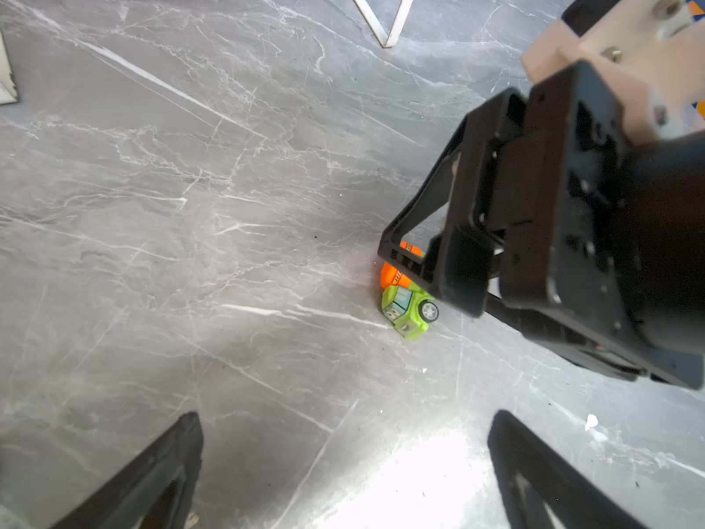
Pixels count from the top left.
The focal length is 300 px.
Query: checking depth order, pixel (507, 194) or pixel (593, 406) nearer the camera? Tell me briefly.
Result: The nearer one is pixel (507, 194).
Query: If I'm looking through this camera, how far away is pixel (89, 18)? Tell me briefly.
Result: The camera is 20.1 cm from pixel (89, 18).
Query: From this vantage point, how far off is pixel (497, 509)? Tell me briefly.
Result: It's roughly 17.2 cm from the lens.
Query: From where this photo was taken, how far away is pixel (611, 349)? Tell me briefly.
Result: I'd say 8.4 cm.
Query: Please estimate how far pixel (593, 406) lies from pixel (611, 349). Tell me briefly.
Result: 17.6 cm
